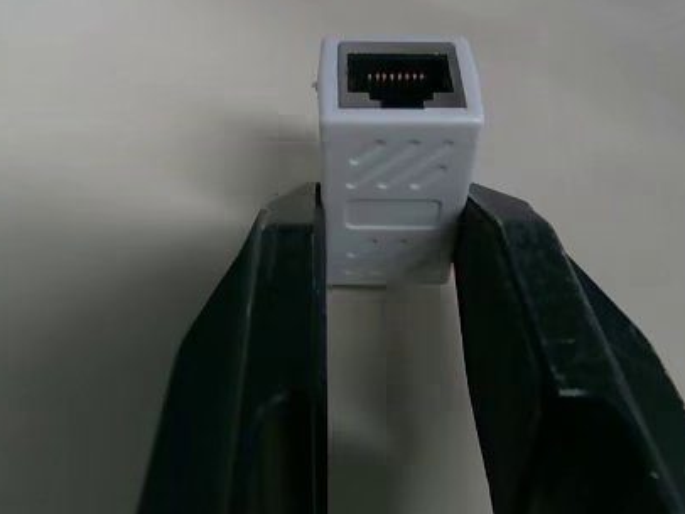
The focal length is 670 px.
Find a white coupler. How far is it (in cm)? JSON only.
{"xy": [400, 144], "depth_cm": 8.2}
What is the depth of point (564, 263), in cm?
7.2
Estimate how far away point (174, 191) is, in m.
0.107
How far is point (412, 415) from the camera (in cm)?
8.8
